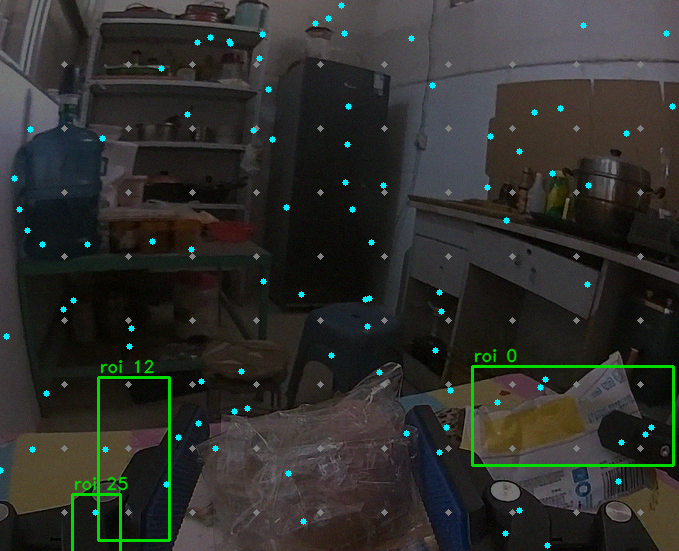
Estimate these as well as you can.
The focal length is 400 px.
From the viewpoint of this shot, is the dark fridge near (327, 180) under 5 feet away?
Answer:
no
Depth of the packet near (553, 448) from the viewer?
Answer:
0.5 feet or so.
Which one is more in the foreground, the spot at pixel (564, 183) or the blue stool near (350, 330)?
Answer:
Looks like the blue stool near (350, 330).
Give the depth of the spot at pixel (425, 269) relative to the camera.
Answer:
Looks like 5.1 feet.
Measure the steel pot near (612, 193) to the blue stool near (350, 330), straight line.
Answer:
roughly 2.9 feet
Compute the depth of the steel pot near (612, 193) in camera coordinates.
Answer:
It's roughly 3.1 feet from the lens.
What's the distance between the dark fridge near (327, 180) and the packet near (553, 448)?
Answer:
It comes to 7.3 feet.
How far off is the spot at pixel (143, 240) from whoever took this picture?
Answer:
Depth: 3.7 feet.
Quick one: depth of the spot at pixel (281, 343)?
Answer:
Around 6.5 feet.
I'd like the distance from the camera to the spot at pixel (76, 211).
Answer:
Roughly 3.4 feet.
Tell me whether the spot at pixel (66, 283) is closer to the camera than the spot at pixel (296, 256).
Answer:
yes
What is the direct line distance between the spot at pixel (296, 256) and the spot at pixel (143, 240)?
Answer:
About 4.1 feet.
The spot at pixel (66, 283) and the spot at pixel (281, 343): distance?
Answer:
roughly 3.7 feet
